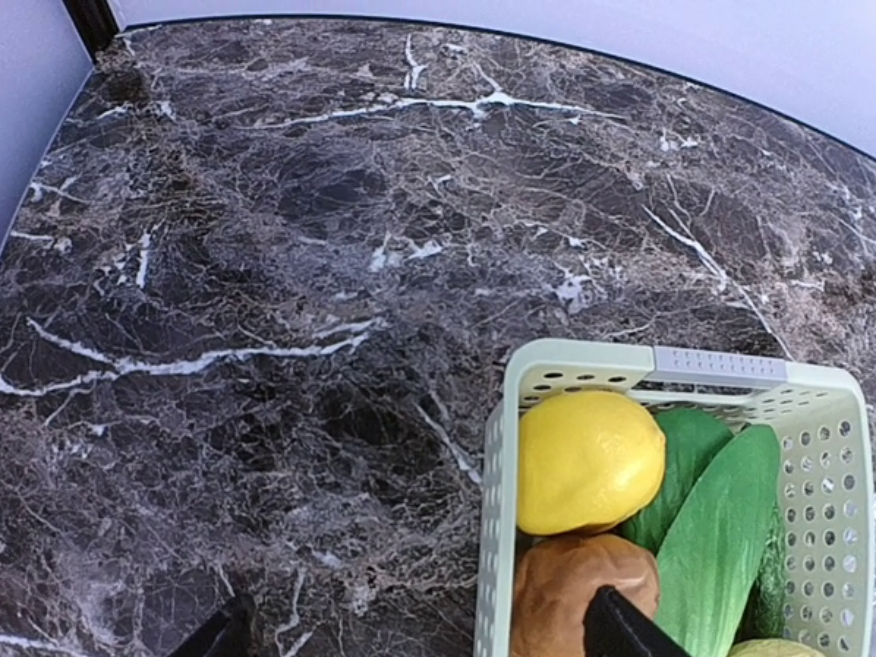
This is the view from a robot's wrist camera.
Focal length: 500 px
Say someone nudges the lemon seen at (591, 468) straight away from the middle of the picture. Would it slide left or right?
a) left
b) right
b
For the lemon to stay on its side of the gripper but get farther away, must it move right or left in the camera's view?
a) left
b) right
b
